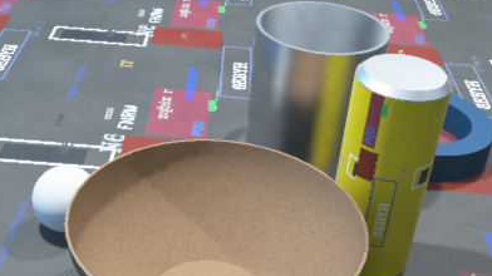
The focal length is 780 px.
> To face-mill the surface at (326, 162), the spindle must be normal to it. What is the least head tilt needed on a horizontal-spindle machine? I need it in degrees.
1
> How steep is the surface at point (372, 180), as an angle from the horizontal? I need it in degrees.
90
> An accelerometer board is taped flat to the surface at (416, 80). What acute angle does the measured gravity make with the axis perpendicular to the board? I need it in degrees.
0
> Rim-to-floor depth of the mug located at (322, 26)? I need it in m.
0.114
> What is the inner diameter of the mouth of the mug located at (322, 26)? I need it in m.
0.084
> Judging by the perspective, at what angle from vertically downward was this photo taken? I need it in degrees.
59
